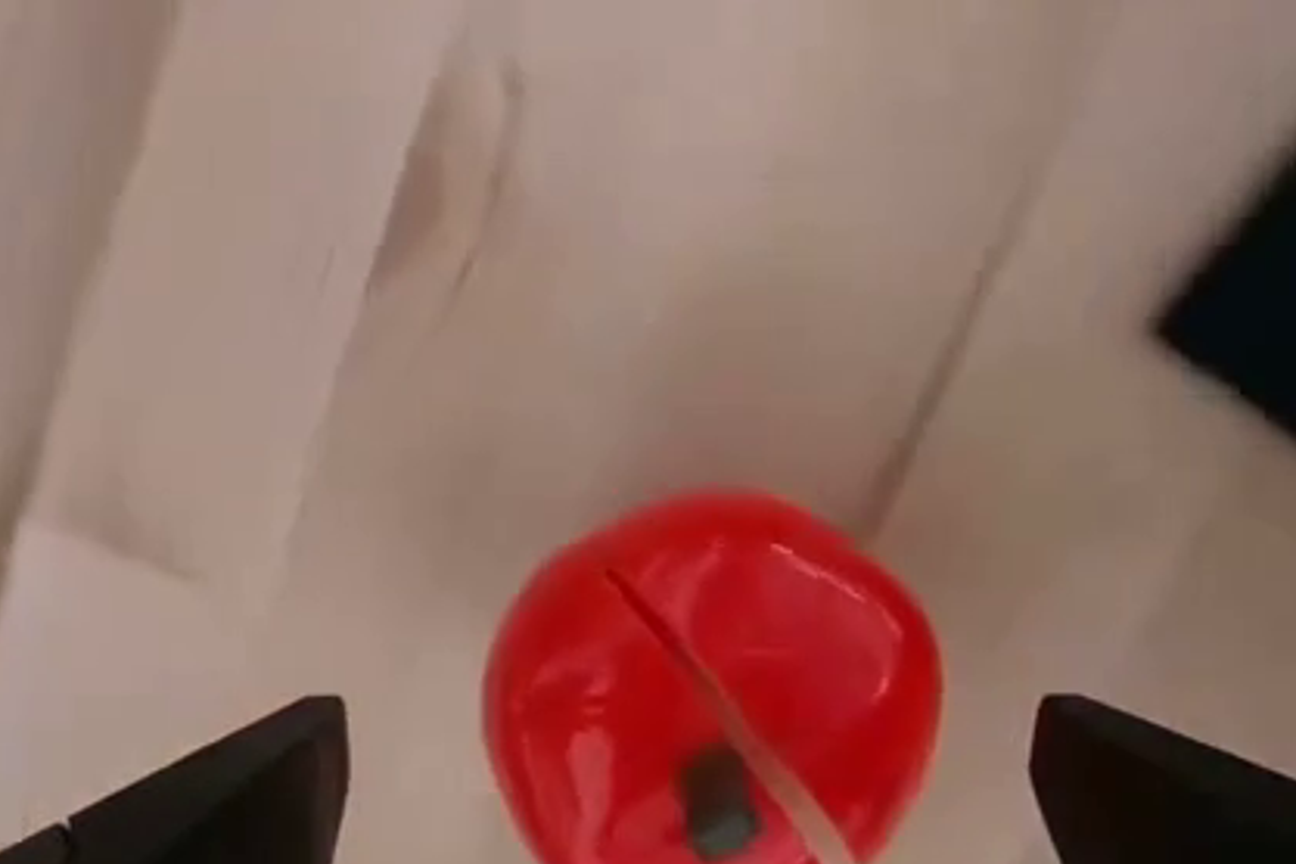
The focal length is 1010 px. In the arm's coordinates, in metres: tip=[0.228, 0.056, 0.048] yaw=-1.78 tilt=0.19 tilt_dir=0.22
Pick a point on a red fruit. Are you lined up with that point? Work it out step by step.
Red fruit: at (713, 663)
Going straight down, the gripper lands at: (707, 697)
Error right in the picture ≈ 0.000 m
Error up in the picture ≈ 0.004 m
Picture right, in the arm's axes = (cos(yaw), sin(yaw)) = (cos(-1.78), sin(-1.78)) = (-0.208, -0.978)
Picture up, in the arm's axes = (-sin(yaw), cos(yaw)) = (0.978, -0.208)
Move = error right × picture right + error up × picture up = 0.000 × (-0.208, -0.978) + 0.004 × (0.978, -0.208) = (0.004, -0.001) m
Goal = tip + move = (0.228, 0.056) + (0.004, -0.001) = (0.232, 0.055) m
Distance to move = √(0.004² + (-0.001)²) = 0.004 m
Lined up (within 0.02 m)? 0.004 < 0.02, so yes
